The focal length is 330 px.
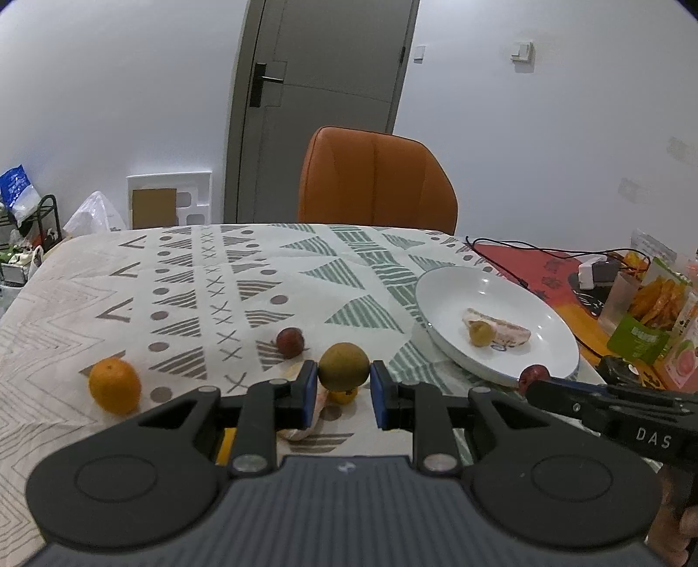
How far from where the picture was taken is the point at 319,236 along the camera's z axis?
1.640 ft

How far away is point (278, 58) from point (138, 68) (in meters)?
0.703

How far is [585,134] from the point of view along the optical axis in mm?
680

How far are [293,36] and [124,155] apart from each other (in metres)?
1.025

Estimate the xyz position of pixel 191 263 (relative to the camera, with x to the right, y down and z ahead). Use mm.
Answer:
(-193, -35, 374)

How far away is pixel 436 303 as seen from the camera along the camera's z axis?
35.6cm

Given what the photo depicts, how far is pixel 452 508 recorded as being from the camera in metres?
0.045

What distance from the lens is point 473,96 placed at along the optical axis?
1083mm

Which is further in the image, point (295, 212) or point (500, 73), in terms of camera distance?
point (295, 212)

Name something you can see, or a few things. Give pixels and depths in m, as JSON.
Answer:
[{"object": "orange chair", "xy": [374, 181], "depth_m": 0.827}, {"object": "white adapter", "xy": [589, 271], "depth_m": 0.542}, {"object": "brown-green round fruit", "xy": [342, 366], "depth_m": 0.139}, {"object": "dark red fruit", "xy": [290, 341], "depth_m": 0.268}]

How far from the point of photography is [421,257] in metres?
0.496

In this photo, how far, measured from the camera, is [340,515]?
46 millimetres

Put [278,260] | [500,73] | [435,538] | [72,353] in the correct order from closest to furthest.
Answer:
1. [435,538]
2. [72,353]
3. [278,260]
4. [500,73]

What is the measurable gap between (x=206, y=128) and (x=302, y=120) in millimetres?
496

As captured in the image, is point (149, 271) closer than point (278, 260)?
Yes

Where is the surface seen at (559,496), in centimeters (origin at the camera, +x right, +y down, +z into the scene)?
(4.0, 3.9, 4.2)

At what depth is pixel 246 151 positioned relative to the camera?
4.864 ft

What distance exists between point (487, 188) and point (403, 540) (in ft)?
4.197
